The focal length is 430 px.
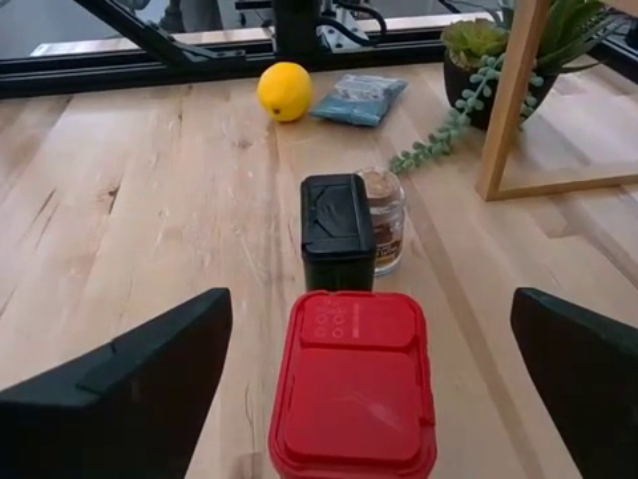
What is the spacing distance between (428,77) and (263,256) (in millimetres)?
322

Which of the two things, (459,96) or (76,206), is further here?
(459,96)

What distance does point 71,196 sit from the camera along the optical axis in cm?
34.9

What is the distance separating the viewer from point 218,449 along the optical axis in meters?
0.199

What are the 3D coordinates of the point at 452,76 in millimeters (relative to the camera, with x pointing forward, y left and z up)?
(386, -122, 149)

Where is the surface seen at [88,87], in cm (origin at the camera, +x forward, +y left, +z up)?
(49.6, 26.2, 17.3)

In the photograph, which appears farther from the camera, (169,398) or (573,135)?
(573,135)

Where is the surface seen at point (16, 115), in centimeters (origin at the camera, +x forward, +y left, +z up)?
(46.1, 31.8, 13.1)

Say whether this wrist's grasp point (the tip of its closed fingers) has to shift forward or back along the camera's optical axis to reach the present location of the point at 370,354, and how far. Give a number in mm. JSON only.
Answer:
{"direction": "forward", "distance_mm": 29}

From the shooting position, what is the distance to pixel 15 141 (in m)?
0.418

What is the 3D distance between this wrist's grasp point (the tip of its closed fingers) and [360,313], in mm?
42

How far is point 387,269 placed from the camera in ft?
0.885

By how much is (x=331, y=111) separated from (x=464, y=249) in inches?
7.67

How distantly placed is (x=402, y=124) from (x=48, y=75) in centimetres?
40.1

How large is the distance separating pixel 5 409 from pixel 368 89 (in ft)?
1.391

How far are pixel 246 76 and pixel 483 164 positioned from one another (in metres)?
0.313

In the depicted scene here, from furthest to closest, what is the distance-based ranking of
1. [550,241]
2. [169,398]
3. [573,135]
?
[573,135] > [550,241] > [169,398]

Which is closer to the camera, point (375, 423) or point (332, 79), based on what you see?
point (375, 423)

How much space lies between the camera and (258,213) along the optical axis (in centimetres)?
32.3

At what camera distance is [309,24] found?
481 mm

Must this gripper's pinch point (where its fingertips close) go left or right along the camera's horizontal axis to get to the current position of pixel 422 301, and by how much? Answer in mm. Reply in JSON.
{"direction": "right", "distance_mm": 47}

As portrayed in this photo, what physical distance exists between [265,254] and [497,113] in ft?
0.603

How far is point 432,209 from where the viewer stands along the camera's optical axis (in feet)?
1.040

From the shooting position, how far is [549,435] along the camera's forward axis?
19.4cm

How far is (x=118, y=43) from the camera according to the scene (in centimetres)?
58.5

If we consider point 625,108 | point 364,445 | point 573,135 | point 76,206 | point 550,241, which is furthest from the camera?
point 625,108

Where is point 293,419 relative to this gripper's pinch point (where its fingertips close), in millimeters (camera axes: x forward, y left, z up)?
(15, 22, -34)
